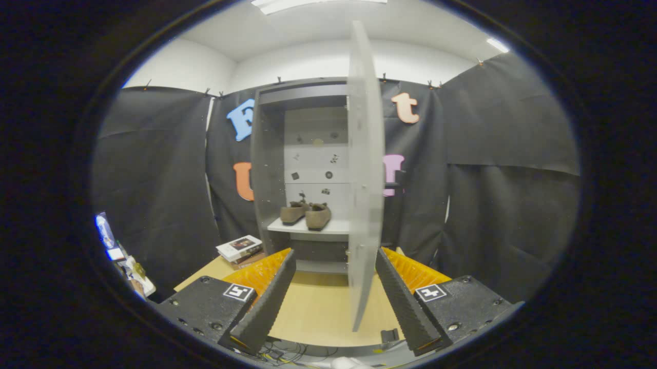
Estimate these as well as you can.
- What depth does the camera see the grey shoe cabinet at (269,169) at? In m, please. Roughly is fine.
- Its depth is about 0.67 m.
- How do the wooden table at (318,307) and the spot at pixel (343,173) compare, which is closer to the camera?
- That would be the wooden table at (318,307).
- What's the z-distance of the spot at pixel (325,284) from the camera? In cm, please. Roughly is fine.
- Depth: 66 cm.
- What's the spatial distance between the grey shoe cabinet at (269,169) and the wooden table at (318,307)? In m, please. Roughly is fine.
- ~0.71 m
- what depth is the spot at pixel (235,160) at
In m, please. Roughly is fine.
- 1.06 m, roughly.
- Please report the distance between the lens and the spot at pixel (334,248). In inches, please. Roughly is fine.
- The depth is 31 in.
